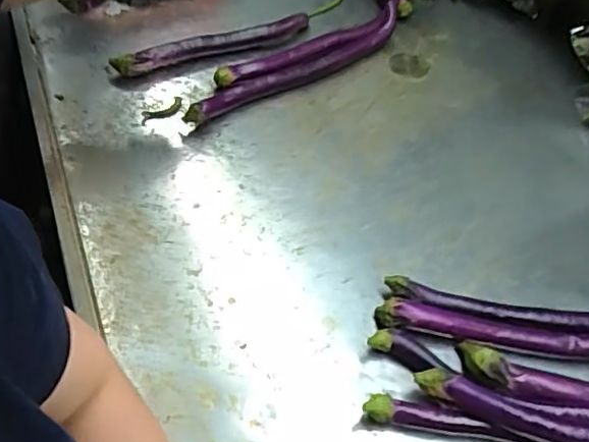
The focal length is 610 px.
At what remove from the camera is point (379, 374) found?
643 mm

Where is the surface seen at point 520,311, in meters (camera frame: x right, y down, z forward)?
(0.236, 0.097, 0.703)

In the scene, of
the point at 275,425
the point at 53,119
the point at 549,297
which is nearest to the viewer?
the point at 275,425

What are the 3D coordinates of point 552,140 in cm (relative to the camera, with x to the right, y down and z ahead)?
(36.3, -11.6, 95.1)

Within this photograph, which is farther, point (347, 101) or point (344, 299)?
point (347, 101)

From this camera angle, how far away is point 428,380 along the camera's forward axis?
24.03 inches

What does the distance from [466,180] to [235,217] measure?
0.30 metres

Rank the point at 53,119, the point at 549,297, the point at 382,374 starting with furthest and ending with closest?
the point at 53,119, the point at 549,297, the point at 382,374

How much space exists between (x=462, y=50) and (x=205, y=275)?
641 millimetres

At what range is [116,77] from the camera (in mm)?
908

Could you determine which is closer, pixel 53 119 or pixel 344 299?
pixel 344 299

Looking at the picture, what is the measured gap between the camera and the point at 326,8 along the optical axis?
1.09 metres

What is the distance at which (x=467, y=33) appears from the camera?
3.635 feet

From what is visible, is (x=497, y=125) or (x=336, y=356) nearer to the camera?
(x=336, y=356)

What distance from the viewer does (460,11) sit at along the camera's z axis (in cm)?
114.5

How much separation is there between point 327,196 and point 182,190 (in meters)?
0.18

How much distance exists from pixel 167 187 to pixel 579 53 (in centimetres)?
63.5

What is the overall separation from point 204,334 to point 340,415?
0.515 feet

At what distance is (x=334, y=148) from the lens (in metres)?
0.85

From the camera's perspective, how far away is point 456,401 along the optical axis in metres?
0.60

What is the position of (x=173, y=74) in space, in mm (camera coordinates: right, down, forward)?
(-187, -225, 931)

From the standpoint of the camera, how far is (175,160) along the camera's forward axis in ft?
2.69

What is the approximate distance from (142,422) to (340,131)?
580 mm
